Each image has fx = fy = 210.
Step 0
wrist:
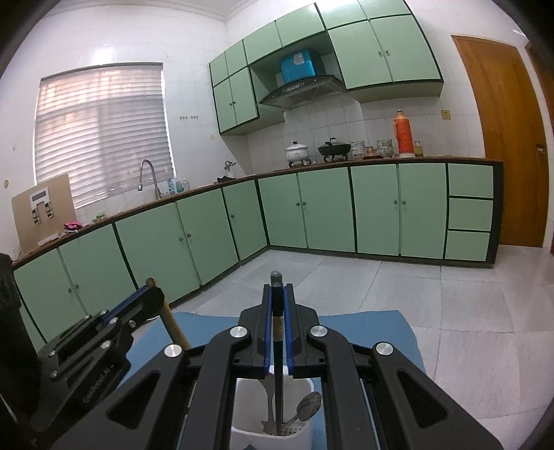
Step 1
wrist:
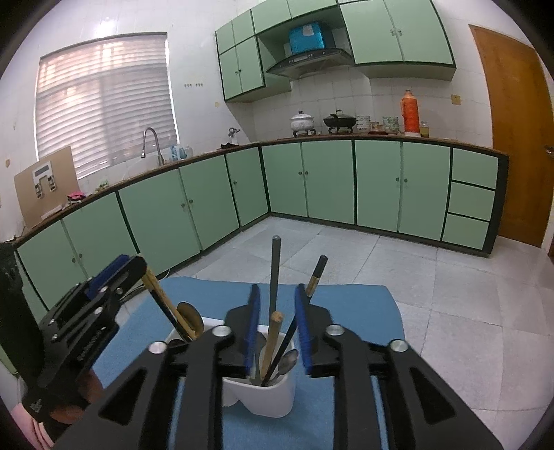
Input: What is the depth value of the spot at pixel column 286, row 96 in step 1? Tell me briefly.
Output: Depth: 7 ft.
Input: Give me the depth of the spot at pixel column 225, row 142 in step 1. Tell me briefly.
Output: Around 7 ft.
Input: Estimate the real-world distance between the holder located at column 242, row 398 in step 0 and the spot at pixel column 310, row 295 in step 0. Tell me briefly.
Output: Roughly 4 ft.
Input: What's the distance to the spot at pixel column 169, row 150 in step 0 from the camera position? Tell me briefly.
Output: Maybe 6 ft.
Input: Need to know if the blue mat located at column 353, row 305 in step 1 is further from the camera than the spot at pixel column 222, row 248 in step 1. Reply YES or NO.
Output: NO
